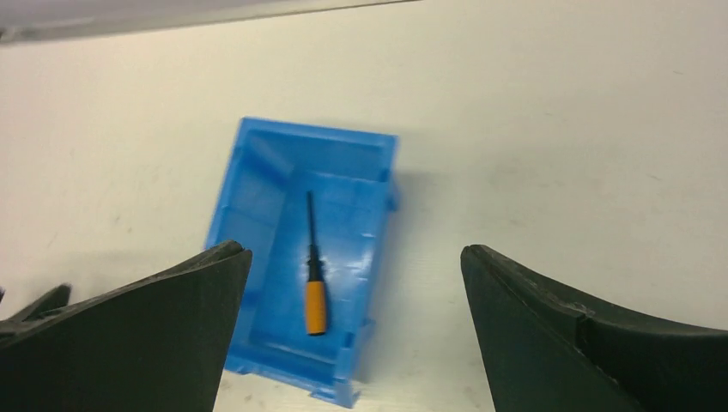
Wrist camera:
Looking at this photo, is the spot at (564,307) farther from the camera than the spot at (666,68)?
No.
How much extra distance from the camera does the spot at (614,277) have compared with the spot at (142,379) (cm)?
28.1
Work out how far the spot at (646,300) is from the camera's viewpoint. Report lengths in cm.
35.1
Not the pixel distance, the real one: how far is the spot at (719,131) from the spot at (655,116) (cm)?
5.8
Please verify whether the lens is less than 70 cm from the spot at (719,131).
Yes.
Estimate the distance from the camera to the spot at (655,116). Report lengths in cm.
38.8
